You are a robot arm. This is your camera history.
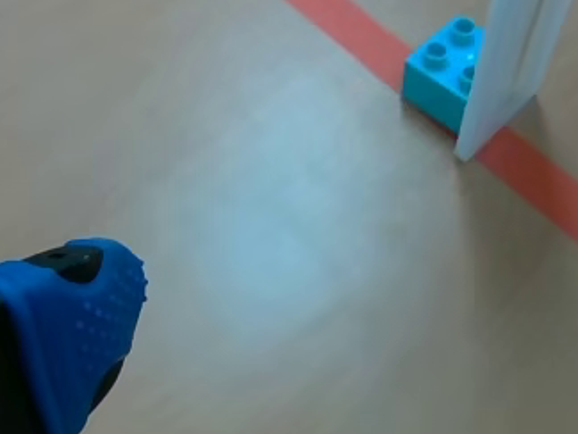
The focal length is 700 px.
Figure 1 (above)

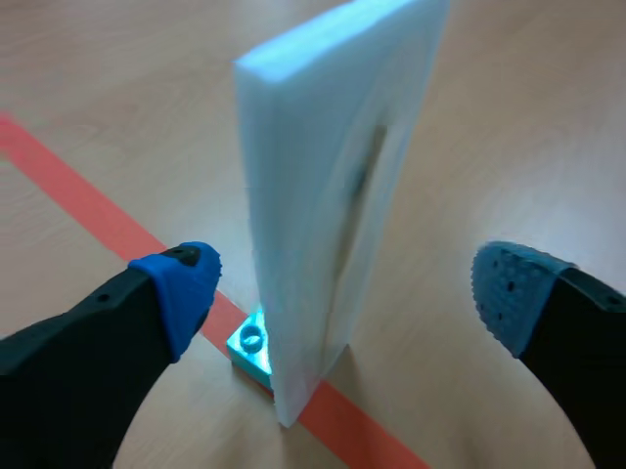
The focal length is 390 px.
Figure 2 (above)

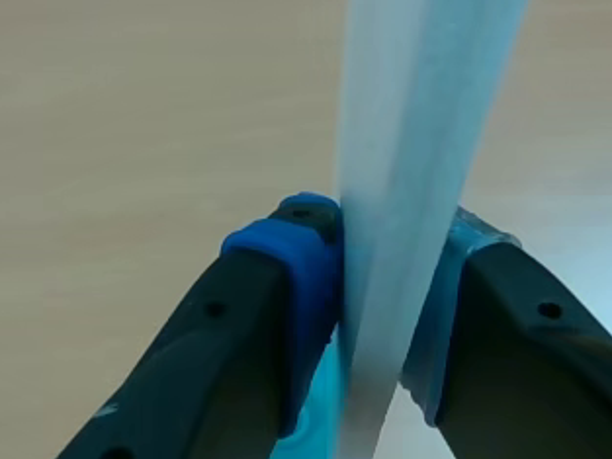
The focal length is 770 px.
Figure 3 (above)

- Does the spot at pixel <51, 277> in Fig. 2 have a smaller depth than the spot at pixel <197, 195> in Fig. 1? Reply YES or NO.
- YES
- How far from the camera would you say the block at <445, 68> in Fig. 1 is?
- 24.0 cm
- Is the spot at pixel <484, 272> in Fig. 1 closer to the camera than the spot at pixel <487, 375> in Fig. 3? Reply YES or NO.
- NO
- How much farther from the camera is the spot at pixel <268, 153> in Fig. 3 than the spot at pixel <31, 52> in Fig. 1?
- 4.8 cm
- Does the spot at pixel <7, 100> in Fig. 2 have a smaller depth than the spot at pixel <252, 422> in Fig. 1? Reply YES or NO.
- NO
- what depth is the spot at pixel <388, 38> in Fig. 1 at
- 26.8 cm
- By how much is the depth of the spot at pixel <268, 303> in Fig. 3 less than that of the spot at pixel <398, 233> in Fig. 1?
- 13.4 cm
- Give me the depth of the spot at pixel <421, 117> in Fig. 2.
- 26.4 cm
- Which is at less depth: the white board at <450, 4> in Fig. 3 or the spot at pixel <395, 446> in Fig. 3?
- the white board at <450, 4> in Fig. 3
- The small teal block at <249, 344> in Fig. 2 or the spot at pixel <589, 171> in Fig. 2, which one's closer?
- the small teal block at <249, 344> in Fig. 2
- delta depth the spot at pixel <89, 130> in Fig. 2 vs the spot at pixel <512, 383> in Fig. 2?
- 6.9 cm
